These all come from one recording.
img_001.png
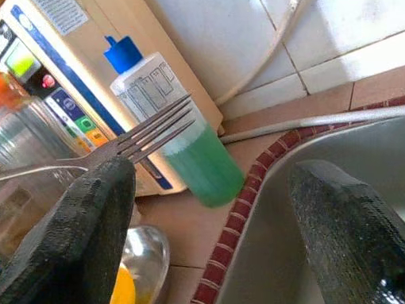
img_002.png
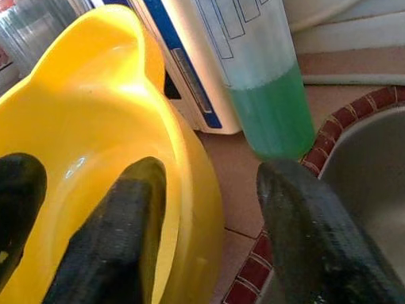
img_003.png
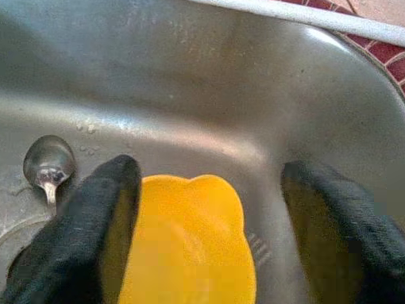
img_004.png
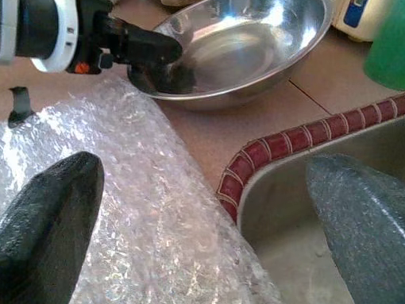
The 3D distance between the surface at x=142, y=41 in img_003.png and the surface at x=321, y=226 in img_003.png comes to 19.6 centimeters.
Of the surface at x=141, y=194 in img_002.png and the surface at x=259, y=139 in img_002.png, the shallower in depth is the surface at x=141, y=194 in img_002.png.
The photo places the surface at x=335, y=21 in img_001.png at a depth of 35.9 centimeters.
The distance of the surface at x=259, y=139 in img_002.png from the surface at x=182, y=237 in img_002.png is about 21.5 centimeters.
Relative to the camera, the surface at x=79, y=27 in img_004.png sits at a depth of 21.3 centimeters.
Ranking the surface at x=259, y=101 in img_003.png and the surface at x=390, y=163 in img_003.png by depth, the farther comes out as the surface at x=259, y=101 in img_003.png.
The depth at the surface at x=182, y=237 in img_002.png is 7.1 centimeters.
